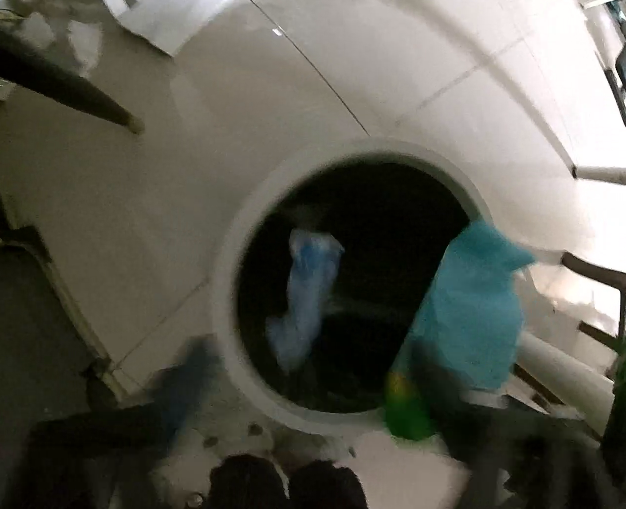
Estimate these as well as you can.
### Depth of the point at column 518, row 76 from the viewer?
Roughly 48.5 cm

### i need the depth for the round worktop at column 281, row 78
Not found

### Depth of the point at column 236, row 422 from the viewer?
Roughly 48.2 cm

### How much distance separates the camera from the pale tiled floor at column 353, row 51?
Roughly 41.1 cm

